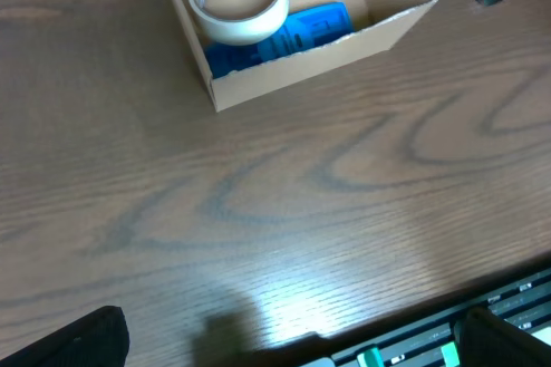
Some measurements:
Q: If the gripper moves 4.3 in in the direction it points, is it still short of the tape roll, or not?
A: yep
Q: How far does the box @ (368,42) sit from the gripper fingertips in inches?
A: 12 in
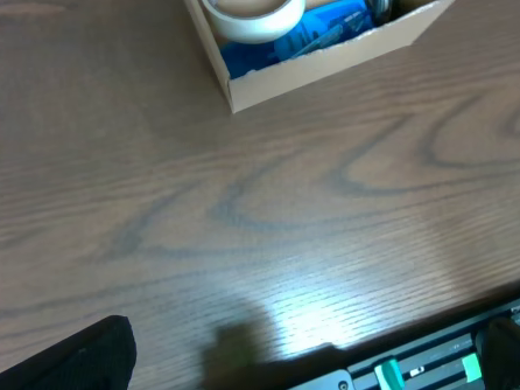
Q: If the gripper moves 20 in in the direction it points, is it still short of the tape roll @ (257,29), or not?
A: nope
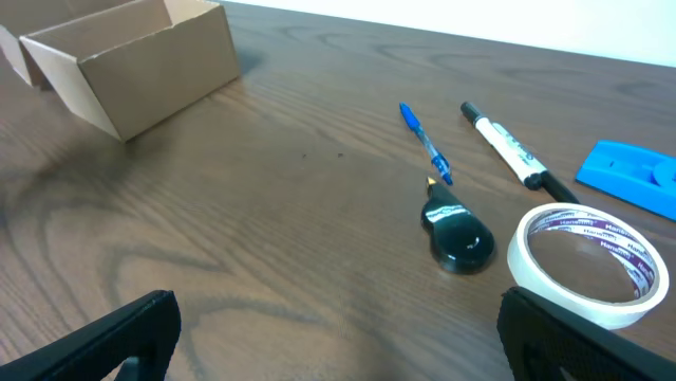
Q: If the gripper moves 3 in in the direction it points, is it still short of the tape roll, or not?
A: yep
